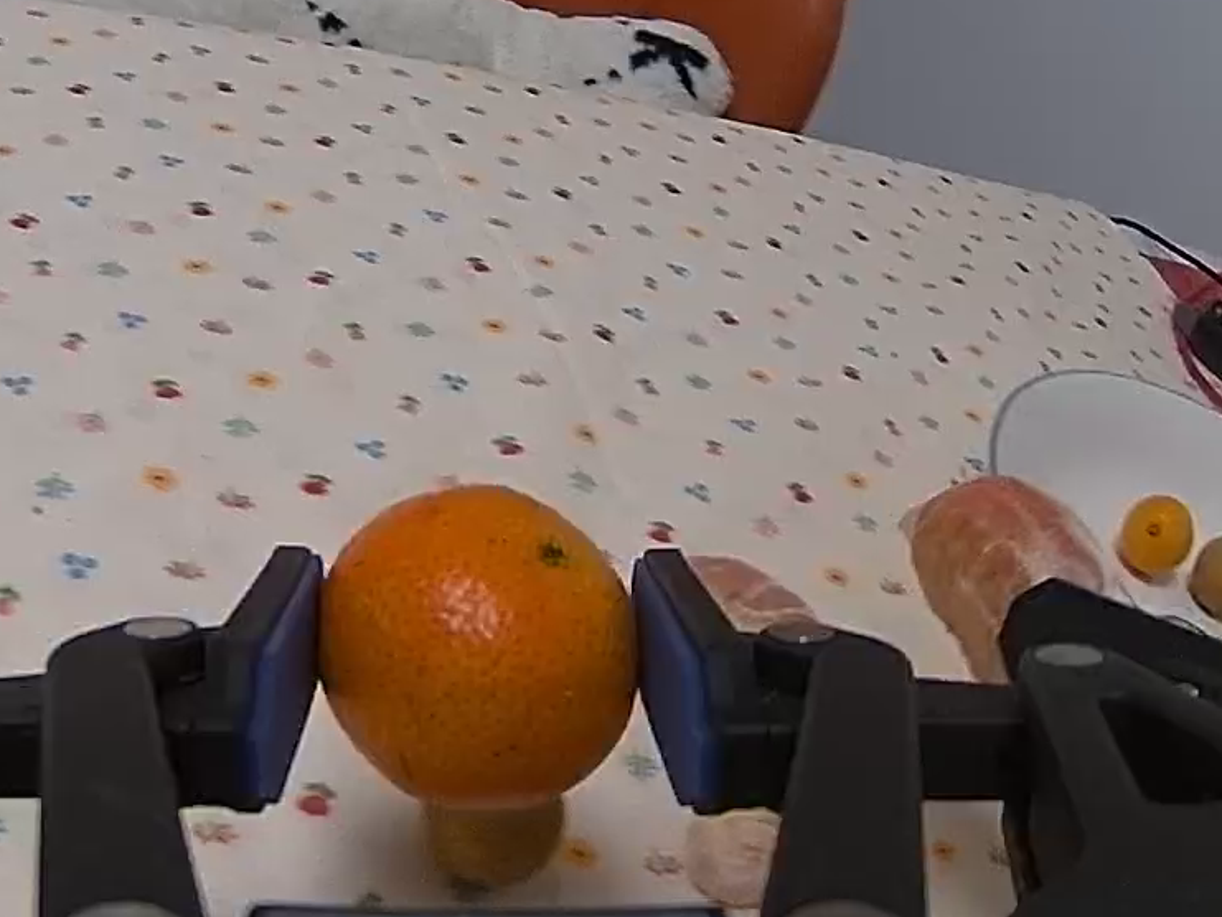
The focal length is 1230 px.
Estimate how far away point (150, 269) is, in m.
0.337
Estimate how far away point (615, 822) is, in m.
0.230
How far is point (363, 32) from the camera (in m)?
0.733
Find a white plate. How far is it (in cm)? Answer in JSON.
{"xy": [1095, 437], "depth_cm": 36.4}
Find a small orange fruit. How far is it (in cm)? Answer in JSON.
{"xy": [474, 616], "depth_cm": 13.1}
